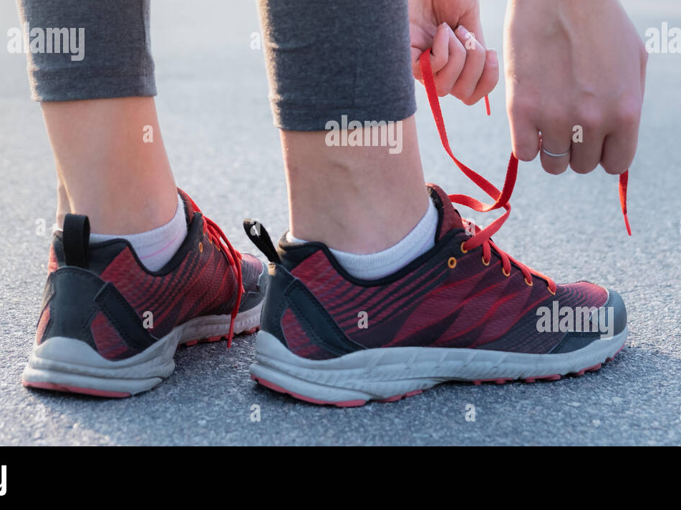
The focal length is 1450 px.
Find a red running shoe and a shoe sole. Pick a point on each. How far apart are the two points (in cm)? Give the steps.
Red running shoe: pixel (426, 312), depth: about 105.7 cm
Shoe sole: pixel (412, 370), depth: about 104.9 cm
Offset in the image plane: about 4.2 cm
Depth offset = 105.7 - 104.9 = 0.8 cm
Distance = sqrt(offset in the image plane^2 + depth offset^2) = sqrt(4.2^2 + 0.8^2) = 4.3 cm
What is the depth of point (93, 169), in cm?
104.9
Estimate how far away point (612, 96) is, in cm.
98.6
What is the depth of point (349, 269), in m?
1.042
